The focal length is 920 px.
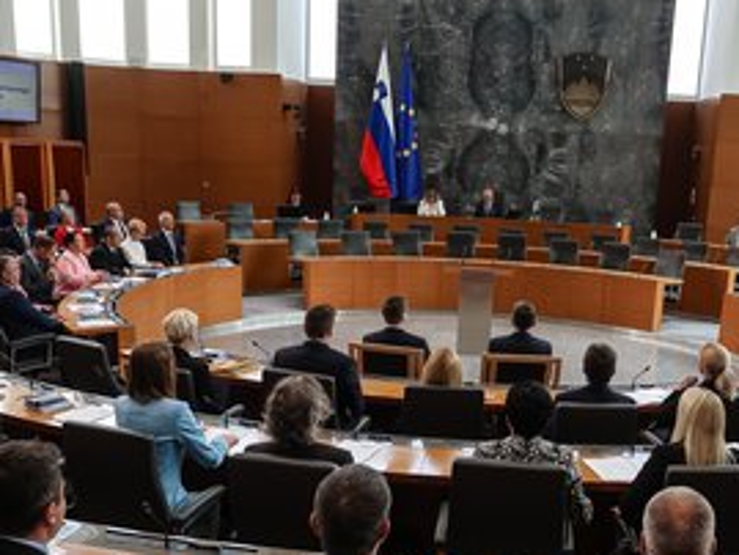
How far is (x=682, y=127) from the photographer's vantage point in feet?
60.2

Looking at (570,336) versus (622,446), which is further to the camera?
(570,336)

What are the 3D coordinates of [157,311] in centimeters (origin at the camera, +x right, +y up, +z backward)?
(-230, -42, -1041)

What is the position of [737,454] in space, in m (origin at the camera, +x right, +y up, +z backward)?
(1.72, -0.82, -4.10)

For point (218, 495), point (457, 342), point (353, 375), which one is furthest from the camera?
point (457, 342)

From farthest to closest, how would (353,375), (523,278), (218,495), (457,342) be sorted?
(523,278) > (457,342) > (353,375) > (218,495)

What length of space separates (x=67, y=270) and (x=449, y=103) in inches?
392

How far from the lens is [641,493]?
377 cm

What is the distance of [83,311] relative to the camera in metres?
8.54

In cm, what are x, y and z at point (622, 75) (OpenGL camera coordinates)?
(479, 373, -1768)

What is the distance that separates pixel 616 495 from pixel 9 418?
320 cm

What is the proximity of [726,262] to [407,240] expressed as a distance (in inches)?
195

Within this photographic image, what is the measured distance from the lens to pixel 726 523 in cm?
363

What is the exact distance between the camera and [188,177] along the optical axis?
18432 mm

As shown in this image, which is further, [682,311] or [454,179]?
[454,179]

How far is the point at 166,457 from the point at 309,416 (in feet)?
2.78

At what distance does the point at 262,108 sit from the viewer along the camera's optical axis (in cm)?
1827

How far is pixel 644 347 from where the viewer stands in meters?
11.5

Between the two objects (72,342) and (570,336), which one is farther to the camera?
(570,336)

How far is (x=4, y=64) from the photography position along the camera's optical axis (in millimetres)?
15658

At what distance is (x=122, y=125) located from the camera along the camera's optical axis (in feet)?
58.7

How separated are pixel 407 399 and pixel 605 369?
111cm

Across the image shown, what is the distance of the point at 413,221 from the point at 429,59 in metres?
3.59
